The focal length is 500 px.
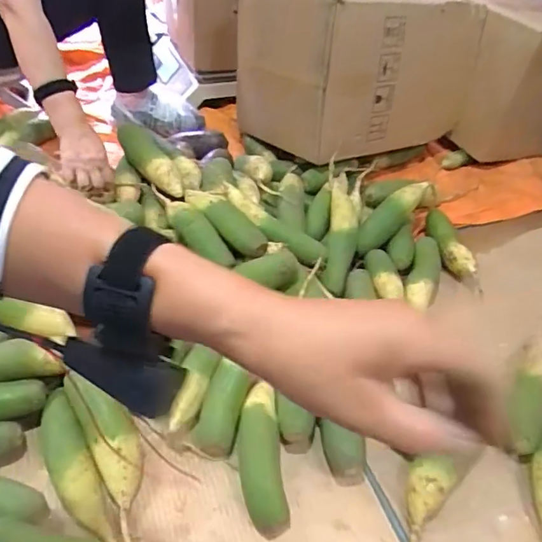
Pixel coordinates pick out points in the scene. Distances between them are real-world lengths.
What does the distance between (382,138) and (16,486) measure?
3.179ft

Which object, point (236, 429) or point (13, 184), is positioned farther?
point (236, 429)

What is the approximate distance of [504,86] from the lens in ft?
3.819

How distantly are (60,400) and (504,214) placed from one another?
1.022 metres

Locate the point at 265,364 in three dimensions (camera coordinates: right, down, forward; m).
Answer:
(-0.003, 0.044, 0.231)

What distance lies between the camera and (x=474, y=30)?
1105 mm

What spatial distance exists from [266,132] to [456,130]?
473mm

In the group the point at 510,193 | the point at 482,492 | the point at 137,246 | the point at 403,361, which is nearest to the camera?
the point at 403,361

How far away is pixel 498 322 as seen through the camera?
2.930 feet

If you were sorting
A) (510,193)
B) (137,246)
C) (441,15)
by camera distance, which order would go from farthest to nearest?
(510,193), (441,15), (137,246)

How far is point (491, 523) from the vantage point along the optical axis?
0.666 m

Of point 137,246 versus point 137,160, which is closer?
point 137,246

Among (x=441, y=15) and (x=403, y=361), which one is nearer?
(x=403, y=361)

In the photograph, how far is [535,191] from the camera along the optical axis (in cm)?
123.6

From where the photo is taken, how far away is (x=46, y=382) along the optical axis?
2.439 feet

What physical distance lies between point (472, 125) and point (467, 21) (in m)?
0.240

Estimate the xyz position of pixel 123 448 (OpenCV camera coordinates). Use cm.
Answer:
(-19.4, 23.2, 65.2)

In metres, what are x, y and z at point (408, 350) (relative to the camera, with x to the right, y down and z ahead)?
(0.060, 0.035, 0.218)

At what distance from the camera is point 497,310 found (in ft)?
2.972

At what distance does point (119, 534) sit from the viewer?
2.079 ft

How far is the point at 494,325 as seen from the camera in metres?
0.891

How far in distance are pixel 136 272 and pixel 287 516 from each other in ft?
1.698

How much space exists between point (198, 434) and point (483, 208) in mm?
861
